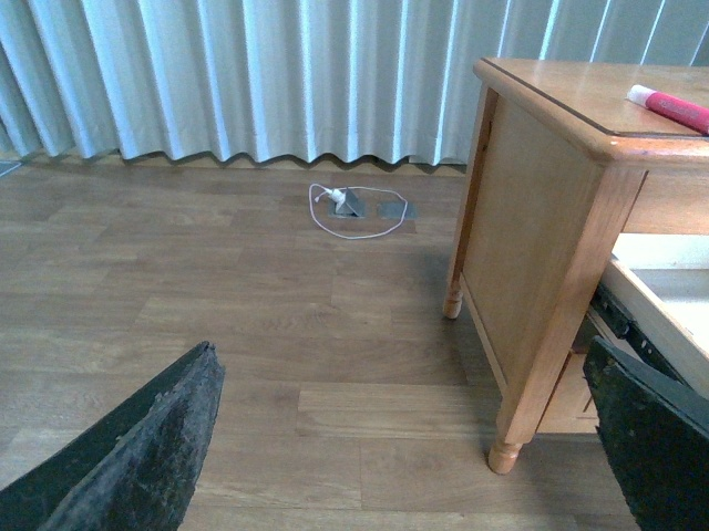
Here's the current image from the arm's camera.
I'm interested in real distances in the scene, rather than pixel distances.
Measured point to point, the spot at pixel (402, 50) and the spot at pixel (69, 92) are 1158 millimeters apart.
The distance from the camera to the spot at pixel (213, 503) is 619 millimeters.
The distance between the camera and the spot at pixel (69, 92) comes out to 1512 millimeters.
Between the spot at pixel (402, 50) and the spot at pixel (337, 300), the one lying at greater depth is the spot at pixel (402, 50).
Weighing the spot at pixel (2, 363) against the spot at pixel (561, 272) for camera distance, the nearer is the spot at pixel (561, 272).
The camera depth at the spot at pixel (340, 248) is 1237 millimeters.
The Euclidean distance from the spot at pixel (213, 503) to the spot at pixel (337, 300) measures 514 millimeters.
